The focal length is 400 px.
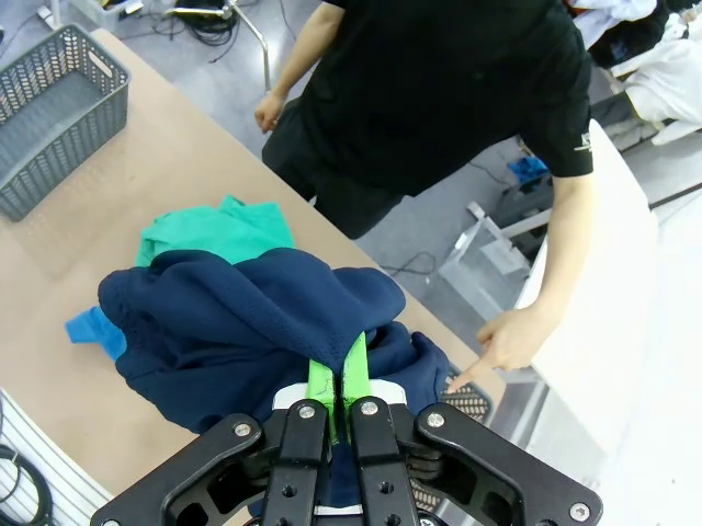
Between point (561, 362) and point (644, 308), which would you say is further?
point (644, 308)

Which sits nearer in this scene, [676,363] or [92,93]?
[92,93]

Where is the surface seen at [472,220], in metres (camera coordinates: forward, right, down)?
(2.127, 0.670, -0.291)

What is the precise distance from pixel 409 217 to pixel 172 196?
1.46 metres

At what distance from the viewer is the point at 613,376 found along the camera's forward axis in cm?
100.1

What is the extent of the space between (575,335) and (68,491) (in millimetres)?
1230

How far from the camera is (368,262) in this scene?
2.445ft

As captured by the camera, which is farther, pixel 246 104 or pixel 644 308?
pixel 246 104

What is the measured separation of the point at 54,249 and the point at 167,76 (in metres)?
1.46

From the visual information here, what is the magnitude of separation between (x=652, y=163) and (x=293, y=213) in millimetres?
3159

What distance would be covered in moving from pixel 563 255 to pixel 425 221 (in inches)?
56.99

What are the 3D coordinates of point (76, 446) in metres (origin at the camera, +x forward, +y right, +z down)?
(0.455, -0.407, 0.257)

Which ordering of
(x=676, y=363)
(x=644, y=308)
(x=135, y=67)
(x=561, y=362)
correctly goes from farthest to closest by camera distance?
1. (x=676, y=363)
2. (x=644, y=308)
3. (x=561, y=362)
4. (x=135, y=67)

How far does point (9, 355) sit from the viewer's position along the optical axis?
0.44m

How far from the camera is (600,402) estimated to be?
0.95 metres

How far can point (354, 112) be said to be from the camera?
674 mm

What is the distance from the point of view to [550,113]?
0.51m

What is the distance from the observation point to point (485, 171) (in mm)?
2289

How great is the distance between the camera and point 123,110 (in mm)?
557

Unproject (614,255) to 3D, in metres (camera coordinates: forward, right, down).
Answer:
(1.158, 0.901, -0.061)

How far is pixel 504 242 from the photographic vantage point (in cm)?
203.7

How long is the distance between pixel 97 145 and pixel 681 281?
2.45 metres

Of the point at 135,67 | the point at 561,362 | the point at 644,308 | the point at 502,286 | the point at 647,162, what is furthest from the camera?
the point at 647,162
